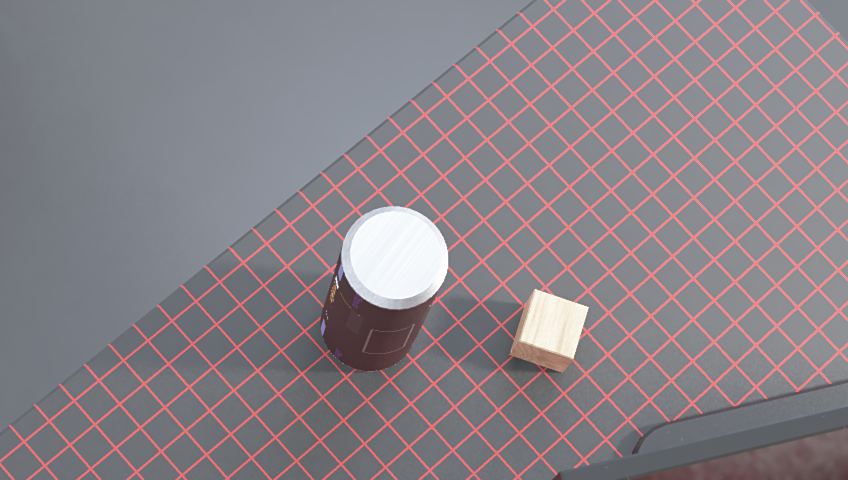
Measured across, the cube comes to 3.3 cm.
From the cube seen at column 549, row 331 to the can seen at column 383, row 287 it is 14.5 cm.
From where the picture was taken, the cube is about 118.3 cm away.
